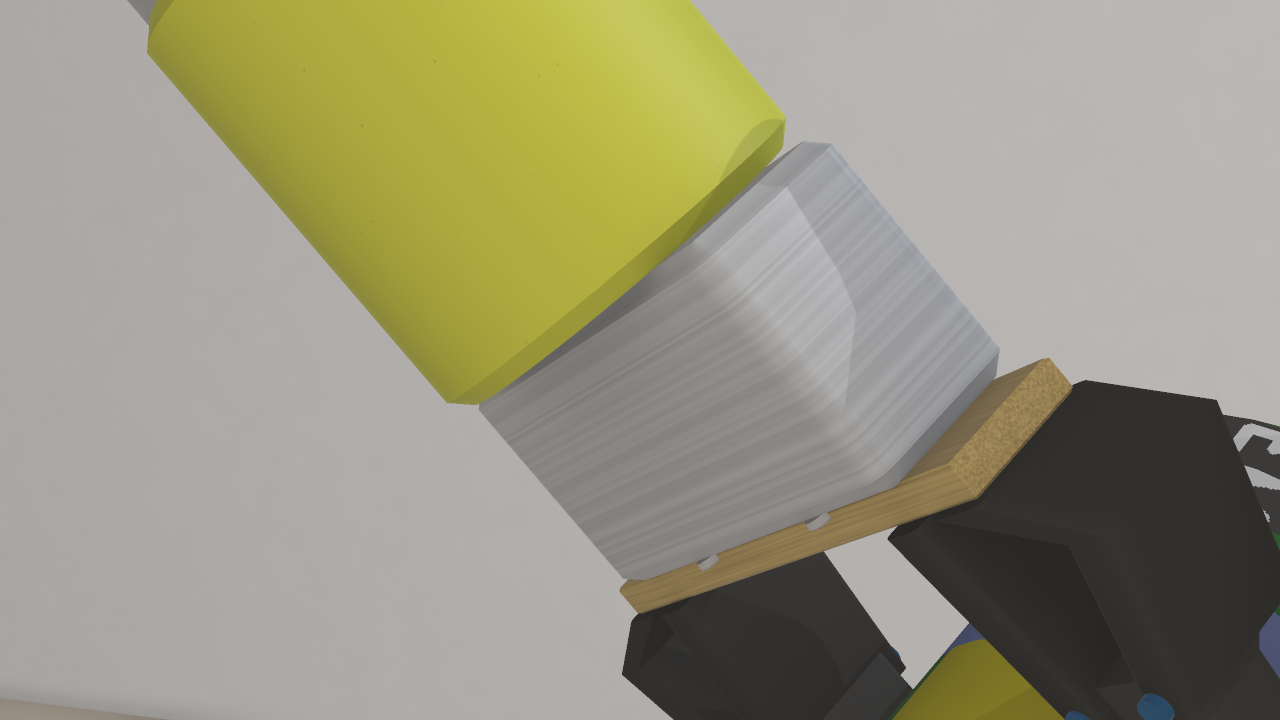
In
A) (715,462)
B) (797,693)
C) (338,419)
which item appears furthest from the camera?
(338,419)

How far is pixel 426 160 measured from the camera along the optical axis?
0.27m

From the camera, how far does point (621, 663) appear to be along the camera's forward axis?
3.21 meters

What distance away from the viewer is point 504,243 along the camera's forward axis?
0.27 metres

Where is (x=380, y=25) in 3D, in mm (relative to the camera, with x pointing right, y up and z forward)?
(-34, 44, 268)

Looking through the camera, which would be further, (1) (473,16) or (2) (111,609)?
(2) (111,609)

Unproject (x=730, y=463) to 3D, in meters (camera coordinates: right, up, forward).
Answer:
(0.013, -0.015, 0.288)

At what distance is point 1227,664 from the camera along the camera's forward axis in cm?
25.9

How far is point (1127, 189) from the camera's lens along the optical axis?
2844mm

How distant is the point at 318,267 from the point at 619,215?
3094mm

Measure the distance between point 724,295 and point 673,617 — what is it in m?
0.09

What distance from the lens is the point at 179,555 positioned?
3.48 m

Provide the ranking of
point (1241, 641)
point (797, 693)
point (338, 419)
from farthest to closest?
point (338, 419)
point (797, 693)
point (1241, 641)

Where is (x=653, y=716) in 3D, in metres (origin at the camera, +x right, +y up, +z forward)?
(0.021, -0.563, 3.204)

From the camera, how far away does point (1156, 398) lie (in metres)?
0.26

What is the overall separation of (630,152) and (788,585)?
0.10 metres

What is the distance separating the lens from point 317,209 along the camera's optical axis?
0.930ft

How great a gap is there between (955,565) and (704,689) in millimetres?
98

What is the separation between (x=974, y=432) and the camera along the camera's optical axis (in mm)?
264

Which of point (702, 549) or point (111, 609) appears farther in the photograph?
point (111, 609)

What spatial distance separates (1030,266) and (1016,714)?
2668 millimetres

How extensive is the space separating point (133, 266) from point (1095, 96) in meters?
1.63

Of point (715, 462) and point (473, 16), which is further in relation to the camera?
point (715, 462)
